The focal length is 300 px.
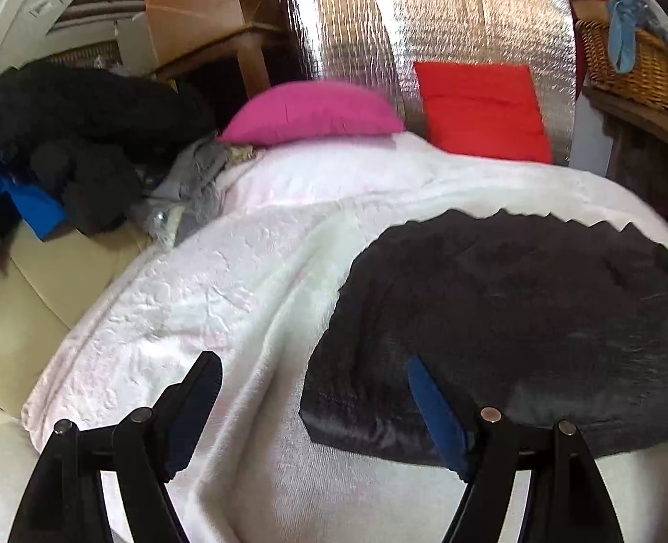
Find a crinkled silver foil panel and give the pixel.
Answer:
[435,34]

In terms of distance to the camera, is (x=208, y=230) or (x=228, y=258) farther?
(x=208, y=230)

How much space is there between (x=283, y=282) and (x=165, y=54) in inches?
38.48

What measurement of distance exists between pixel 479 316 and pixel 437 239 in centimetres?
12.2

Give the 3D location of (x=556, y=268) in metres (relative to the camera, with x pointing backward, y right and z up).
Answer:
(-0.211, 0.202, 0.004)

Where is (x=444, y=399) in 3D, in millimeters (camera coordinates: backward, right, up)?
(-79, 34, -38)

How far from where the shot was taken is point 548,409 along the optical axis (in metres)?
0.127

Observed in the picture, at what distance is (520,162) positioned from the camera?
59.7cm

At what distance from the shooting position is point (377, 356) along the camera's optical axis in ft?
0.607

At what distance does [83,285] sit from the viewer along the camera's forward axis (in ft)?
1.324

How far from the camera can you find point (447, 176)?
0.553m

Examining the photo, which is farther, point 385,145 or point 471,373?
point 385,145

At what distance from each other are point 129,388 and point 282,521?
0.768ft

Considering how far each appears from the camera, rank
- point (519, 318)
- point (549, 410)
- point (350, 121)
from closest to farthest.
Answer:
point (549, 410)
point (519, 318)
point (350, 121)

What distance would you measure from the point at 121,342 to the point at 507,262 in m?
0.482

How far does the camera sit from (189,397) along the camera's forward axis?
7.6 cm

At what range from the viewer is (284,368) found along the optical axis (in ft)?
0.844

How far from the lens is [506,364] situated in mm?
156
